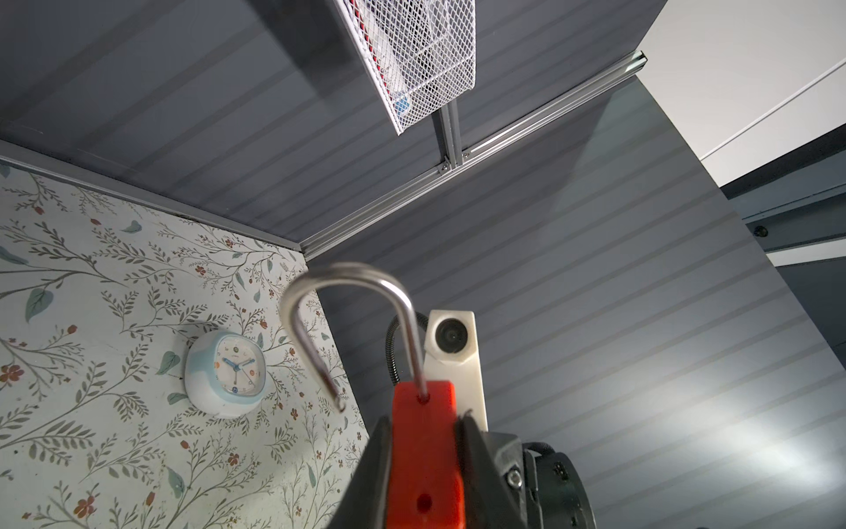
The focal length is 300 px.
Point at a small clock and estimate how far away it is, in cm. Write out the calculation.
Pixel: (224, 364)
Edges: (185, 369), (265, 379)
Apparent size = √((265 − 185)² + (379 − 369)²) = 81 px
Actual size ≈ 9.7 cm
Depth = focal length × actual size ÷ apparent size = 300 × 9.7 ÷ 81 = 35.9 cm
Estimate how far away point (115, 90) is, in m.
0.314
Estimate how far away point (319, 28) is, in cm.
34.9
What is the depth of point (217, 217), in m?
0.534
